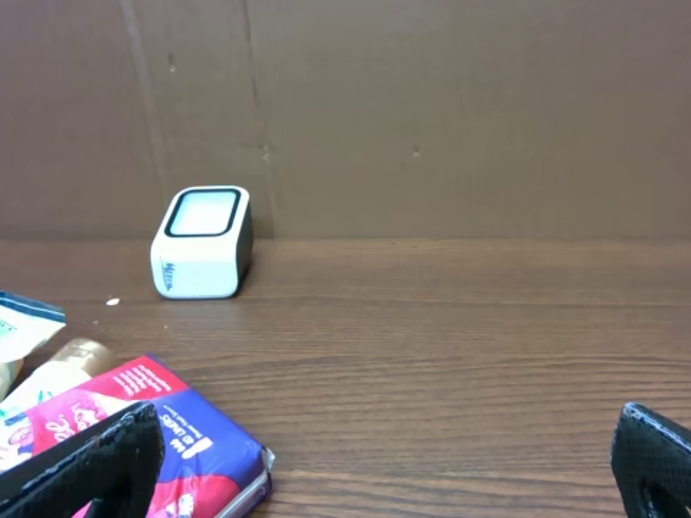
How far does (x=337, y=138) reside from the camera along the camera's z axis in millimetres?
597

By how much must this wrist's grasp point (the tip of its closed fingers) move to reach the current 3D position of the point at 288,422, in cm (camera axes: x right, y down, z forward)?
(-4.9, 8.5, 25.1)

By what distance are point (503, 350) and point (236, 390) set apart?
0.229m

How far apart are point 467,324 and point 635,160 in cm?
33.5

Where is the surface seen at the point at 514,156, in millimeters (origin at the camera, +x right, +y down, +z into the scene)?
(216, -131, 578)

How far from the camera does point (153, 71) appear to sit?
0.589 m

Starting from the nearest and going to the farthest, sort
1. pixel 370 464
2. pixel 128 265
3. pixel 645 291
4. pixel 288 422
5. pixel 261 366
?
pixel 370 464 → pixel 288 422 → pixel 261 366 → pixel 645 291 → pixel 128 265

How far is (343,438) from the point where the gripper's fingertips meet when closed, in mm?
251

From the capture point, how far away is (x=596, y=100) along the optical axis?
1.760 feet

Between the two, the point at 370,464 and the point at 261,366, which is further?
the point at 261,366

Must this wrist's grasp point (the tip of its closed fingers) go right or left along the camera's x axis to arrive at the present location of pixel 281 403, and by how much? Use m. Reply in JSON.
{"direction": "left", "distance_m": 0.056}

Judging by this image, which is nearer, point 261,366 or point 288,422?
point 288,422

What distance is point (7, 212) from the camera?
0.699m

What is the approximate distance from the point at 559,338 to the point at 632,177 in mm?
297

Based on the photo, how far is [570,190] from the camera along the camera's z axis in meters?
0.588

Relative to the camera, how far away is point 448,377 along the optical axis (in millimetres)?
376

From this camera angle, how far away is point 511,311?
0.459 meters

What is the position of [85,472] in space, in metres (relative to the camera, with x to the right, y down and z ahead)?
(-0.040, 0.033, 0.076)

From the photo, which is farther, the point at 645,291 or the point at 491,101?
the point at 491,101

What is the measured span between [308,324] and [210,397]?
11.9 centimetres

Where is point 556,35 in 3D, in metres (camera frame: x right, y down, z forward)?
(0.242, -0.257, 0.512)

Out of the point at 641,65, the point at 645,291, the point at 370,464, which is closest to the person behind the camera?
the point at 370,464

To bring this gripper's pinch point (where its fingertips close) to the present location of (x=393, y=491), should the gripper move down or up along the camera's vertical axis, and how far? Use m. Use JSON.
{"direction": "down", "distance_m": 0.109}

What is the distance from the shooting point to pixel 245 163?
2.053 ft

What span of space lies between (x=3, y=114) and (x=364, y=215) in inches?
19.04

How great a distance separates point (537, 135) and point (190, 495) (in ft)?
1.736

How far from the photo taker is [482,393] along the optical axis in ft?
1.173
